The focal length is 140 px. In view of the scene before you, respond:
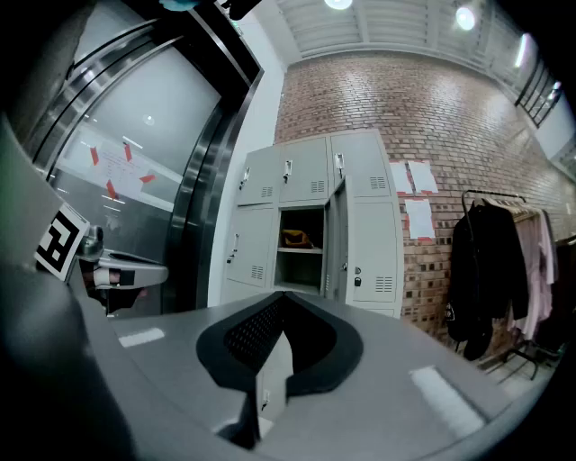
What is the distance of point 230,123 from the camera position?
876 mm

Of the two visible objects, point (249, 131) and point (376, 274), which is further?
point (249, 131)

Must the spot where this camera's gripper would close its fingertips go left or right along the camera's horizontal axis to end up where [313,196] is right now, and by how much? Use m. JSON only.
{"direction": "right", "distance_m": 0.135}

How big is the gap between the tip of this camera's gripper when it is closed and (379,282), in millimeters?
533

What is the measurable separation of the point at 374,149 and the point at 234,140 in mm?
928

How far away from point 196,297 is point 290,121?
6.722 ft

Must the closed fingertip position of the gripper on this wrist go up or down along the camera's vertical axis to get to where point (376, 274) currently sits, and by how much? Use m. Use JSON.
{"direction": "down", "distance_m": 0.136}

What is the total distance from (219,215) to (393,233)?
0.902 meters

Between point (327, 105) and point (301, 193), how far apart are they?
1.587 meters

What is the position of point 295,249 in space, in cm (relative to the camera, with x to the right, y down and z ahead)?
(3.6, 11.1, 63.6)

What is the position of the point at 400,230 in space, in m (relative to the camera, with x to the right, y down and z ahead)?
(0.469, 0.015, 0.470)

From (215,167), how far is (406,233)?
4.711 ft

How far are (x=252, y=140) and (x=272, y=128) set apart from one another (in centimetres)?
63.1

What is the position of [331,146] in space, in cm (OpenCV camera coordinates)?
(25.1, -46.2, 69.8)

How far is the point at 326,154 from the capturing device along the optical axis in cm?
69.7

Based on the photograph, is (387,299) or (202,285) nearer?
(387,299)

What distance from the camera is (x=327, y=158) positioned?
0.689m

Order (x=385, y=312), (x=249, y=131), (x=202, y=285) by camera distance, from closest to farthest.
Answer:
1. (x=385, y=312)
2. (x=202, y=285)
3. (x=249, y=131)

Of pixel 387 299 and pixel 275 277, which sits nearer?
pixel 387 299

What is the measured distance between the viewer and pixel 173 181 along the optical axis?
2.249 feet

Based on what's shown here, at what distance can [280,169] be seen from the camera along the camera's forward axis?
78.9 centimetres

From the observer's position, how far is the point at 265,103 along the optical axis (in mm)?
1374

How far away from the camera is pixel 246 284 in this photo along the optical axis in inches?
26.84

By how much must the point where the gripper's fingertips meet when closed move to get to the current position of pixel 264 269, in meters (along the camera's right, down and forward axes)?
(-0.114, 0.165, 0.557)

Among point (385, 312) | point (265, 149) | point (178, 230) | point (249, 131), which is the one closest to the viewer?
point (385, 312)

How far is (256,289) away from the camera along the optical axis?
2.140ft

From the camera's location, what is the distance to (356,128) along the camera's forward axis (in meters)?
1.131
